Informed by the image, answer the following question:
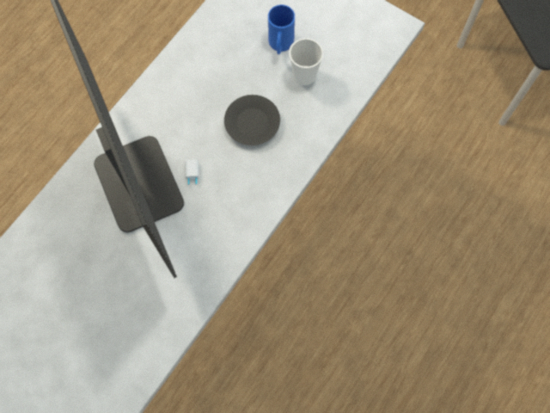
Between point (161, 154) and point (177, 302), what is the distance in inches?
14.74

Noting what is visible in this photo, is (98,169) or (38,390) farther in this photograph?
(98,169)

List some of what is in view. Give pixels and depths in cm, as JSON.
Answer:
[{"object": "cup", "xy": [306, 58], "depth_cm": 179.4}, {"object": "mug", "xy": [281, 34], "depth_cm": 175.2}]

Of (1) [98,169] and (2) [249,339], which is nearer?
(1) [98,169]

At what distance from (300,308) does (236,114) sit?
0.988 metres

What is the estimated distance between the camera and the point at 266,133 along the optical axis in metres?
1.751

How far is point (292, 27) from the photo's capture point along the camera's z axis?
1759 millimetres

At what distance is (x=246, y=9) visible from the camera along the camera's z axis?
1.886 metres

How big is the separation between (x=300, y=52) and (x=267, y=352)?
3.803 feet

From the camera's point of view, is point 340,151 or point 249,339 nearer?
point 249,339

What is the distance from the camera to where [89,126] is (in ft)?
9.135

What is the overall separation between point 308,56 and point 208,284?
0.635 meters

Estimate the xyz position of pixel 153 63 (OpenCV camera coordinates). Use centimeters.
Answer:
(-32.0, -37.7, 183.3)

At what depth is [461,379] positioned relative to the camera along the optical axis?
244.3 cm

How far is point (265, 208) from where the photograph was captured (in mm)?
1695

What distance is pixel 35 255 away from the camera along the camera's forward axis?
5.443 ft

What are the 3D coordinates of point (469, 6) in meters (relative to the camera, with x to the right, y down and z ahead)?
(0.827, -0.849, 2.960)

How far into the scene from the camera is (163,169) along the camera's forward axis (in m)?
1.721
